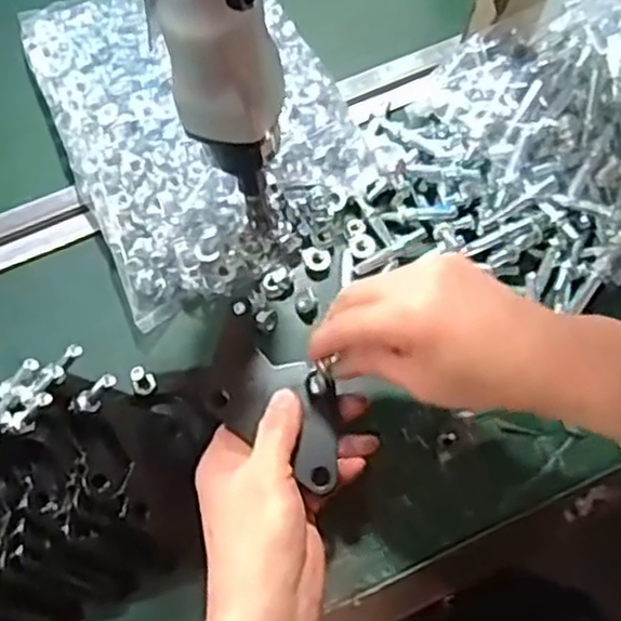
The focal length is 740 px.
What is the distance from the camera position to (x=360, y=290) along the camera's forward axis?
38.3cm

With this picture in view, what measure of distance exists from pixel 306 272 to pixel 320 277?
0.40 inches

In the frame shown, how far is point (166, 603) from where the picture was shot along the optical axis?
16.65 inches

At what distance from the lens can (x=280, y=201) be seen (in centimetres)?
48.0

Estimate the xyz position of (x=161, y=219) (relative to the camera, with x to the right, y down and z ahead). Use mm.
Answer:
(-95, -59, 462)

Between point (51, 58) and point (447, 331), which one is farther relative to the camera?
point (51, 58)

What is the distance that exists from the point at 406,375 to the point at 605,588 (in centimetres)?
32.4

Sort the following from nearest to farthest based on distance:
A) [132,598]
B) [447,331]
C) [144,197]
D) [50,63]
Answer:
[447,331]
[132,598]
[144,197]
[50,63]

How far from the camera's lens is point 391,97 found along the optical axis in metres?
0.522

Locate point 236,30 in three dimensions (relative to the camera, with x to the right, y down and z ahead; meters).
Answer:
(-0.031, -0.117, 0.297)

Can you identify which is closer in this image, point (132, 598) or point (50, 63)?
point (132, 598)

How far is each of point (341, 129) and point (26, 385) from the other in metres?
0.252

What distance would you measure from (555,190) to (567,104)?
0.054 m

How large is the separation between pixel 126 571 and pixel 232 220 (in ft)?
0.690

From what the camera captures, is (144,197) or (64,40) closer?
(144,197)

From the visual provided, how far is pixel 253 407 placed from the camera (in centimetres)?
42.0

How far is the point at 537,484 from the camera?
46.1cm

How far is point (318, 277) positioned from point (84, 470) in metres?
0.187

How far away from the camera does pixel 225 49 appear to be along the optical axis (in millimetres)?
305

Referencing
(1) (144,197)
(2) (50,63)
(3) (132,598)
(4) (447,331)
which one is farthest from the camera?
(2) (50,63)

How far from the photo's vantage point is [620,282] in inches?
19.50

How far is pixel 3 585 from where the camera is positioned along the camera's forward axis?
14.92 inches

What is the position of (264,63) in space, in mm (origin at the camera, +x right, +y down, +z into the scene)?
(-21, -115, 333)
